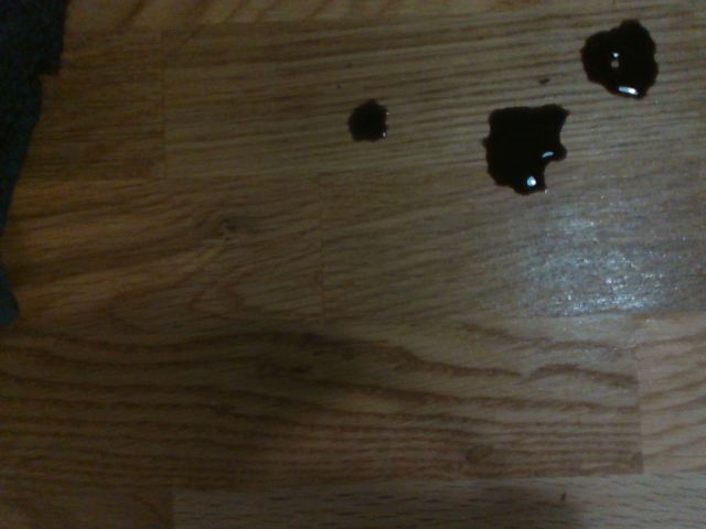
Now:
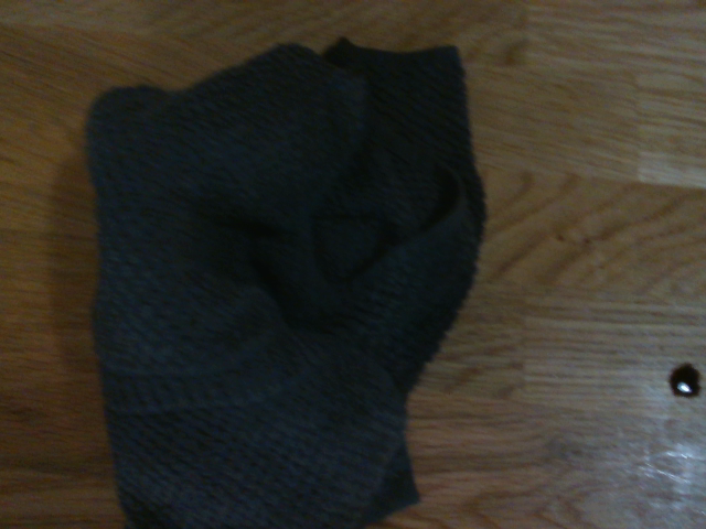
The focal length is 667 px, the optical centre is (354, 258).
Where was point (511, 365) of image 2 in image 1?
[149, 133]
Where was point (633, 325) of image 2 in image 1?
[302, 62]
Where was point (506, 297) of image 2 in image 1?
[138, 46]
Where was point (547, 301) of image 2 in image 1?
[191, 45]
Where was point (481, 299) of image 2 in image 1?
[106, 53]
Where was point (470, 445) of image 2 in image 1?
[102, 240]
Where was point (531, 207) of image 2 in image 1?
out of view
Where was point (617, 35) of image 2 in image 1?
out of view
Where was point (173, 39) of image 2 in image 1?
out of view
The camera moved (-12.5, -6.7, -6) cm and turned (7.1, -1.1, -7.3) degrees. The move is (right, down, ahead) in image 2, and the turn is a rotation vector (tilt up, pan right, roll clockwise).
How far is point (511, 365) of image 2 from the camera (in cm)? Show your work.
Same point in image 1: (149, 133)
Lens distortion: small
Corrected for the turn = (149, 133) rotated by (-7.1, 1.1, 7.3) degrees = (178, 194)
Parallax in x = 178 - 511 = -333 px
Pixels from centre = 178 - 354 = -176 px
Depth = (focal length * move right - pixels from centre * move ahead) / parallax = (667 * (-12.5) - (-176) * (-6)) / (-333) = (-8337.5 - 1056) / (-333) = -9393.5 / (-333) = 28.2 cm
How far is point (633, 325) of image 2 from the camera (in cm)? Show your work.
Same point in image 1: (302, 62)
Lens distortion: small
Corrected for the turn = (302, 62) rotated by (-7.1, 1.1, 7.3) degrees = (336, 145)
Parallax in x = 336 - 633 = -297 px
Pixels from centre = 336 - 354 = -18 px
Depth = (focal length * move right - pixels from centre * move ahead) / parallax = (667 * (-12.5) - (-18) * (-6)) / (-297) = (-8337.5 - 108) / (-297) = -8445.5 / (-297) = 28.4 cm
